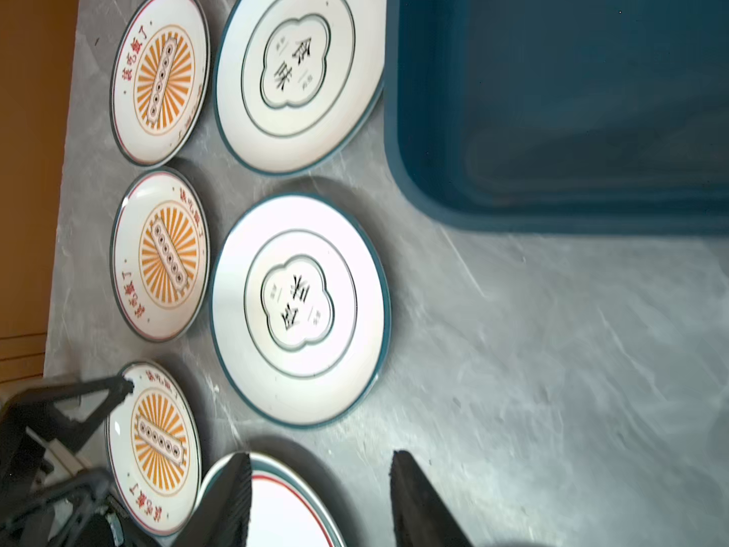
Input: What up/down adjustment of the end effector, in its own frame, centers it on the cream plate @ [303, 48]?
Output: 11.8 cm up.
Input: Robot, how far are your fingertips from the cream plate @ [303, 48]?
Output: 30.2 cm.
